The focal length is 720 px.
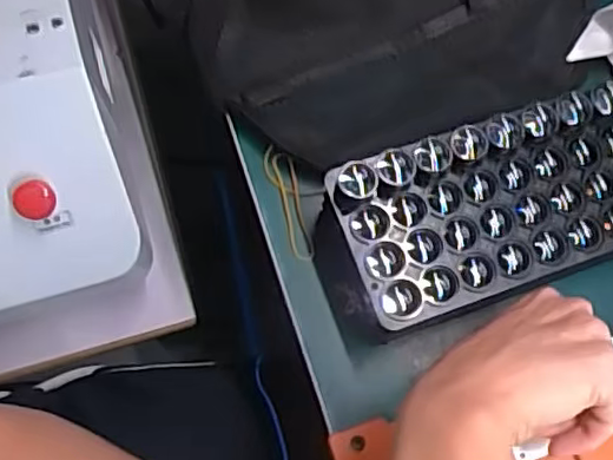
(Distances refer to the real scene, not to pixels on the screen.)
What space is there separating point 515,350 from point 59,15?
0.40 meters

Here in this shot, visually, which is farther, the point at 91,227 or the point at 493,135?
the point at 91,227

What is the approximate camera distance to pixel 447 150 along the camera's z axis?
16.31 inches

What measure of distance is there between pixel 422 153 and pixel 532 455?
0.591ft

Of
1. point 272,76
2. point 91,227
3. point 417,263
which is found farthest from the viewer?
point 91,227

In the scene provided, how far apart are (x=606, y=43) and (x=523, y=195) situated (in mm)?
159

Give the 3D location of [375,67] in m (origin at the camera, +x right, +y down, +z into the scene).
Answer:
(0.048, -0.113, 0.498)

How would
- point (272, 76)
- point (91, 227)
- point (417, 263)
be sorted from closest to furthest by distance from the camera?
point (417, 263), point (272, 76), point (91, 227)

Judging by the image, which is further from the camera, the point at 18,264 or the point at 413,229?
the point at 18,264

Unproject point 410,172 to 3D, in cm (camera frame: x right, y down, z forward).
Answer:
(6.1, -3.3, 41.4)

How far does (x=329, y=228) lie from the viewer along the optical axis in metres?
0.46

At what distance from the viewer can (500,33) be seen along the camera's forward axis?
0.50 metres

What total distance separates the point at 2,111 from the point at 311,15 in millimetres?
230

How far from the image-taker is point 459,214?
16.26 inches

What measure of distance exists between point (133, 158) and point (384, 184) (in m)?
0.32

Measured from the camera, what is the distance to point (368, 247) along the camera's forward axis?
16.06 inches

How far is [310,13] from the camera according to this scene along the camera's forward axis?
0.50 m

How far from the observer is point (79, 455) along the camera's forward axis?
0.41 metres

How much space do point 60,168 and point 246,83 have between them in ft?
0.54

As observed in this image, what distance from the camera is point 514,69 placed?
497 mm

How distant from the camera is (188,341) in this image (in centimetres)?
80.0

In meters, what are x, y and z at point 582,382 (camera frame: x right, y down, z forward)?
(0.129, 0.071, 0.328)

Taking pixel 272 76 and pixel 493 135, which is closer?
pixel 493 135
